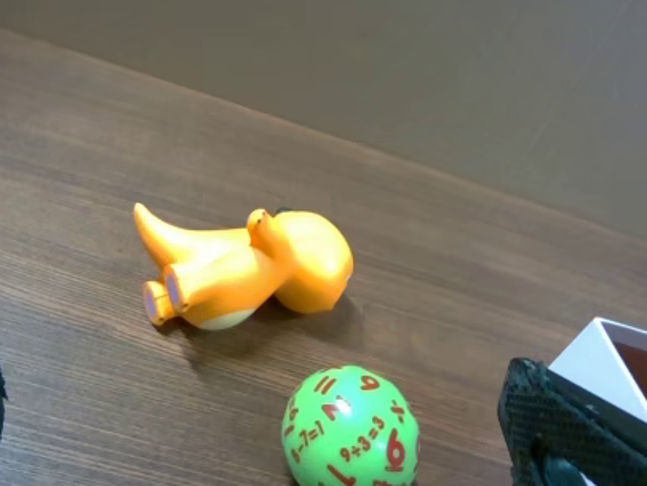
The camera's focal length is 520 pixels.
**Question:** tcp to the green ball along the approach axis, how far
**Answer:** 8.3 cm.

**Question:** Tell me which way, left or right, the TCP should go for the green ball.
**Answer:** Right.

